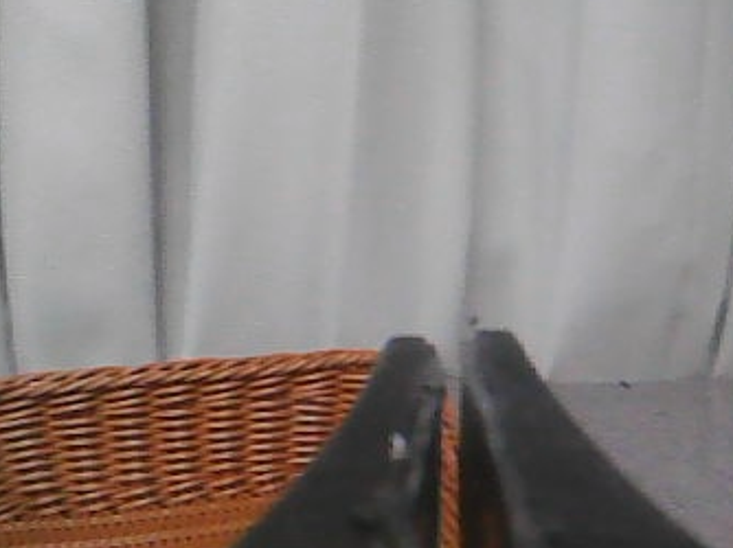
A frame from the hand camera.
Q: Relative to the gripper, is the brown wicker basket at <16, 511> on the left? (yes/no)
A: Yes.
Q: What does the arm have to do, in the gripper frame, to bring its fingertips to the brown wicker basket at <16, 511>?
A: Left 19.1 centimeters, down 25.2 centimeters, forward 31.1 centimeters.
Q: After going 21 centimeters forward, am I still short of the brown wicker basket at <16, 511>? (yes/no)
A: Yes.
